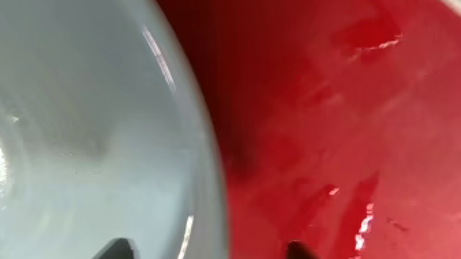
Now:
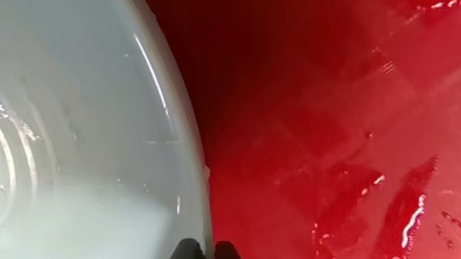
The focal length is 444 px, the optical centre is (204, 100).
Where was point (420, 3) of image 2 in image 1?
[359, 45]
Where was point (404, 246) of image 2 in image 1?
[357, 248]
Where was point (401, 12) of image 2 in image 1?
[345, 52]
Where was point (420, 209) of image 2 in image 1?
[369, 216]
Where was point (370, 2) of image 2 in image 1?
[319, 44]
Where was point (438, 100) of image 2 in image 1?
[377, 124]
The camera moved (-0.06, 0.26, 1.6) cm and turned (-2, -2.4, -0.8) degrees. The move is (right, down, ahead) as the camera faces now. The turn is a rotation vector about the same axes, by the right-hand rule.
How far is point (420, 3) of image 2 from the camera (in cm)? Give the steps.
Match in image 1: (359, 45)
Lens distortion: small
Corrected for the turn = (359, 45) rotated by (2, 2.4, 0.8) degrees = (382, 31)
Parallax in x = 382 - 420 = -38 px
Pixels from centre = 382 - 204 = 178 px
Depth = (focal length · move right - pixels from centre · move ahead) / parallax = (444 · (-0.06) - 178 · 1.6) / (-38) = (-26.64 - 284.8) / (-38) = -311.44 / (-38) = 8.2 cm
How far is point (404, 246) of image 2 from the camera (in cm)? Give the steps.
Match in image 1: (357, 248)
Lens distortion: small
Corrected for the turn = (357, 248) rotated by (2, 2.4, 0.8) degrees = (374, 235)
Parallax in x = 374 - 404 = -30 px
Pixels from centre = 374 - 204 = 170 px
Depth = (focal length · move right - pixels from centre · move ahead) / parallax = (444 · (-0.06) - 170 · 1.6) / (-30) = (-26.64 - 272) / (-30) = -298.64 / (-30) = 10.0 cm
